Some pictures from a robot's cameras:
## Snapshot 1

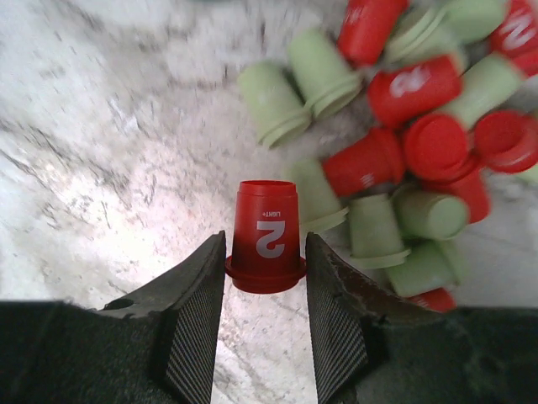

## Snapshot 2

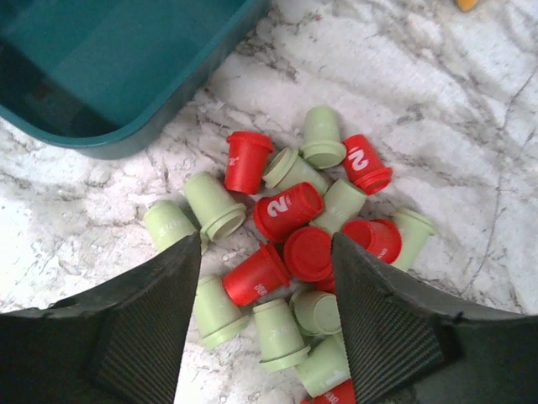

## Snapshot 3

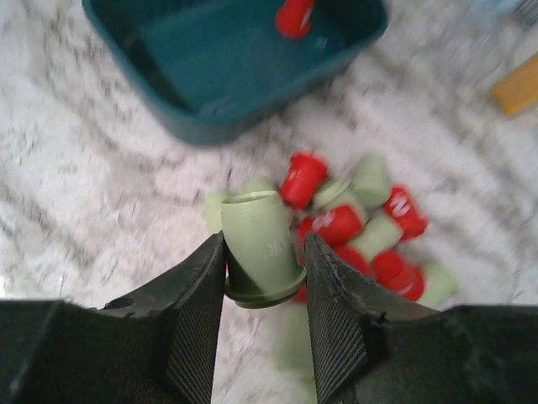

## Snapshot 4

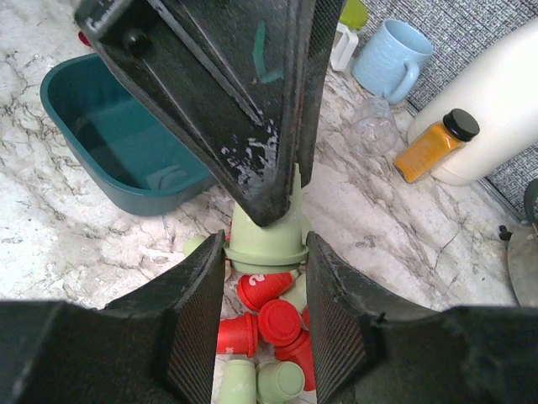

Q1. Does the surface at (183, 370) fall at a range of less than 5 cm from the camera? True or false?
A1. false

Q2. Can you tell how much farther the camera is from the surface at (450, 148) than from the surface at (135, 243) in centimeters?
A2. 10.4 cm

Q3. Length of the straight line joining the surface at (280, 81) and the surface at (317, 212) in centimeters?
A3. 29.9 cm

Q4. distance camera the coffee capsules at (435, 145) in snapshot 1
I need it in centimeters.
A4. 17.8 cm

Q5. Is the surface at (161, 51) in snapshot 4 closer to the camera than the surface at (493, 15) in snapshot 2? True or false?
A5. true

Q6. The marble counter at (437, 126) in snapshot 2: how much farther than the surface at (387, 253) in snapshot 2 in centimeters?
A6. 6.8 cm

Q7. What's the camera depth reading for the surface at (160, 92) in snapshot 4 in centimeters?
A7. 10.6 cm

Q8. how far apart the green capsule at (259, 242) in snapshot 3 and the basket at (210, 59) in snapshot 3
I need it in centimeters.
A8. 24.8 cm

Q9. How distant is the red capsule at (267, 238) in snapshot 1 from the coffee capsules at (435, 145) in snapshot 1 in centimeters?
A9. 11.2 cm

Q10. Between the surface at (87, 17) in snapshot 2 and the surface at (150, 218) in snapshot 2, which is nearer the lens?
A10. the surface at (150, 218) in snapshot 2

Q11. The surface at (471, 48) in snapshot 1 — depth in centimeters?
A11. 21.2 cm

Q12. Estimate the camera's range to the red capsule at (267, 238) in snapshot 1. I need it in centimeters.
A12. 13.0 cm

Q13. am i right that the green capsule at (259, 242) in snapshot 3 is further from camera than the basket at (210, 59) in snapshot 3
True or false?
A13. false

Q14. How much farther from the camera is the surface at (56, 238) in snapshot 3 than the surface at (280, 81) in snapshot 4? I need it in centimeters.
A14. 14.3 cm

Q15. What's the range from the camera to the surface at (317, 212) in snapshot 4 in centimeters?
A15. 38.9 cm

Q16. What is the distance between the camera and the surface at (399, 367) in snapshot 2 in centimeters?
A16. 7.4 cm

